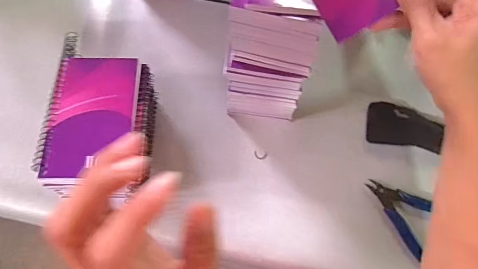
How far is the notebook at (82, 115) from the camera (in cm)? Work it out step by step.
Edge pixels: (101, 57), (73, 186)
Real size ≈ 13.2 cm
Size in pixels = √((101 - 73)² + (186 - 57)²) = 132 px
Focal length ≈ 370 px
Distance = focal length × real size / size in pixels = 370 × 13.2 / 132 = 37.0 cm
